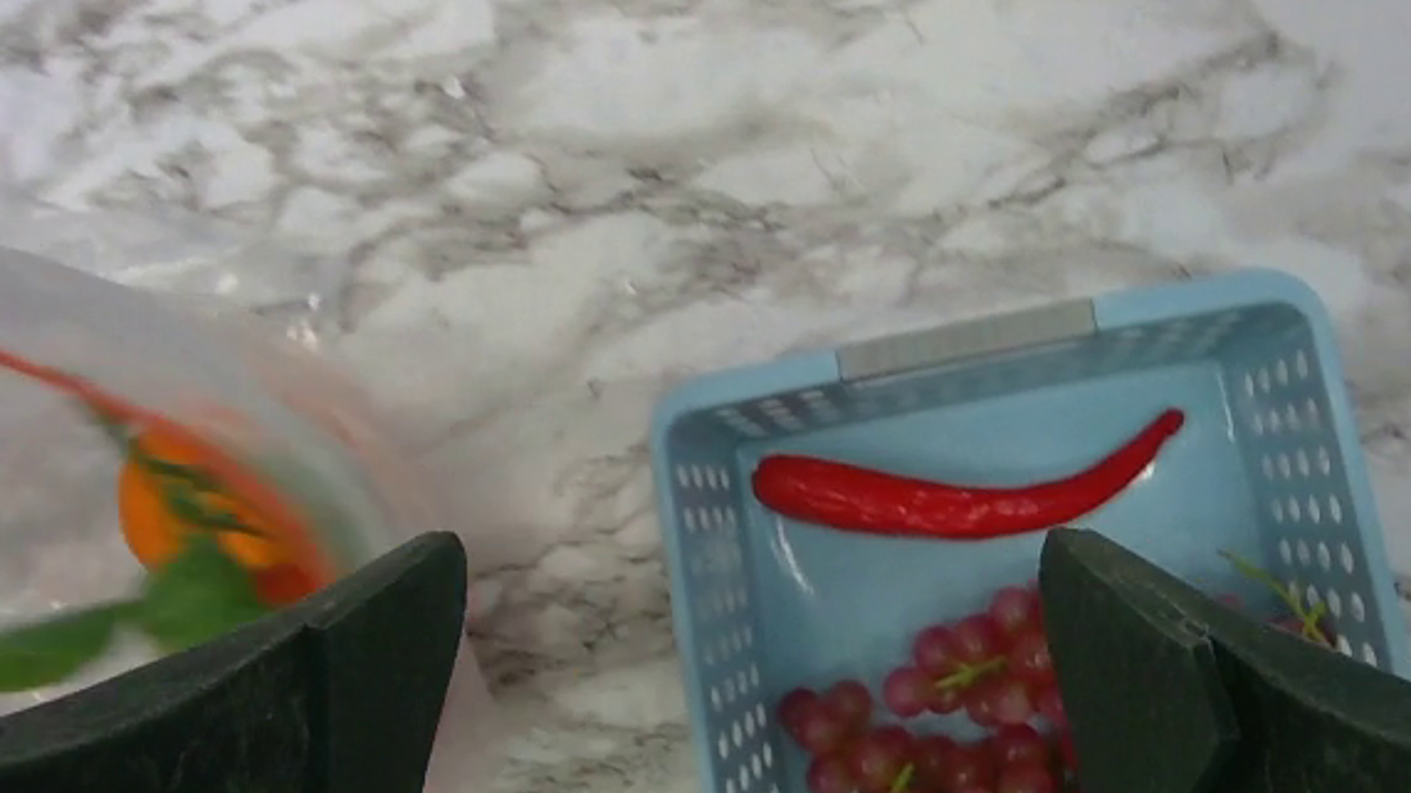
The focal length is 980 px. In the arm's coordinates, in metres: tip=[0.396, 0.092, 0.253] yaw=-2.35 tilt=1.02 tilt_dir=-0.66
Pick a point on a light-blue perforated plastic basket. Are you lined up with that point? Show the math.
Light-blue perforated plastic basket: pixel (1029, 394)
Going straight down, the gripper lands at: (882, 552)
Error right in the picture ≈ 0.058 m
Error up in the picture ≈ 0.060 m
Picture right, in the arm's axes = (cos(yaw), sin(yaw)) = (cos(-2.35), sin(-2.35)) = (-0.703, -0.711)
Picture up, in the arm's axes = (-sin(yaw), cos(yaw)) = (0.711, -0.703)
Move = error right * picture right + error up * picture up = 0.058 * (-0.703, -0.711) + 0.060 * (0.711, -0.703) = (0.002, -0.083) m
Target = tip + move = (0.396, 0.092) + (0.002, -0.083) = (0.398, 0.009) m
Length of the move = sqrt(0.002^2 + (-0.083)^2) = 0.083 m
Lined up (within 0.02 m)? 0.083 >= 0.02, so no
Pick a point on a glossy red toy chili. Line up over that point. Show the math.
Glossy red toy chili: pixel (826, 492)
Going straight down, the gripper lands at: (882, 552)
Error right in the picture ≈ -0.018 m
Error up in the picture ≈ 0.022 m
Picture right, in the arm's axes = (cos(yaw), sin(yaw)) = (cos(-2.35), sin(-2.35)) = (-0.703, -0.711)
Picture up, in the arm's axes = (-sin(yaw), cos(yaw)) = (0.711, -0.703)
Move = error right * picture right + error up * picture up = -0.018 * (-0.703, -0.711) + 0.022 * (0.711, -0.703) = (0.028, -0.003) m
Target = tip + move = (0.396, 0.092) + (0.028, -0.003) = (0.424, 0.089) m
Length of the move = sqrt(0.028^2 + (-0.003)^2) = 0.028 m
Lined up already (within 0.02 m)? 0.028 >= 0.02, so no
